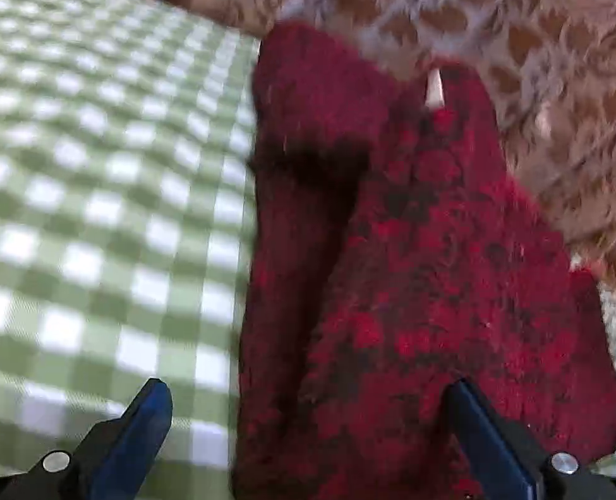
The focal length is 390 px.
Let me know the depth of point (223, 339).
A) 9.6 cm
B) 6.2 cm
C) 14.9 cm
C
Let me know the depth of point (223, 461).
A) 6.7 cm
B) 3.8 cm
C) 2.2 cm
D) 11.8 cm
D
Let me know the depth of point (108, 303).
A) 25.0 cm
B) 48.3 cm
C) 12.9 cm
C
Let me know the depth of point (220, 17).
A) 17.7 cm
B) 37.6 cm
B
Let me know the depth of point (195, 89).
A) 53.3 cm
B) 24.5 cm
B
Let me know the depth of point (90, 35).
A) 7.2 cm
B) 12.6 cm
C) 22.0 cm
C
